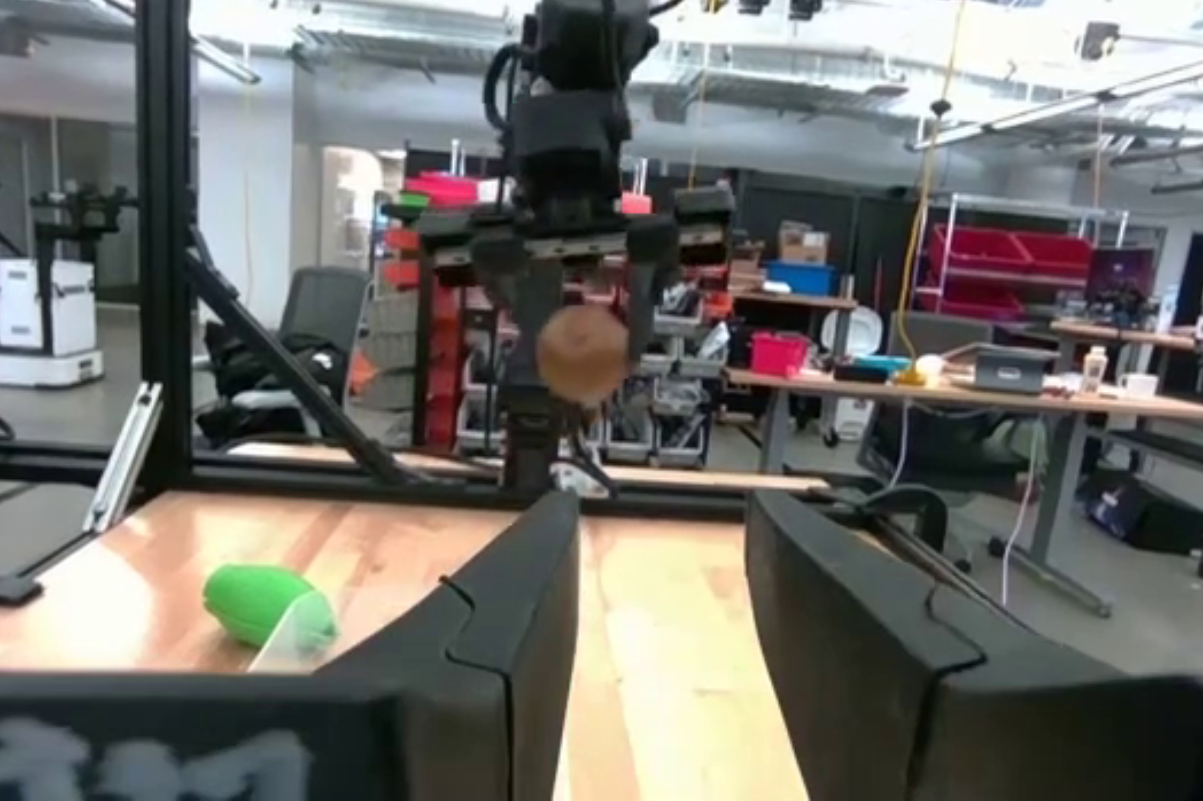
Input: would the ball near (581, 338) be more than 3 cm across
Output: yep
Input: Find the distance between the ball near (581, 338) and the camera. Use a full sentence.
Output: The z-distance from the camera to the ball near (581, 338) is 38.9 cm.
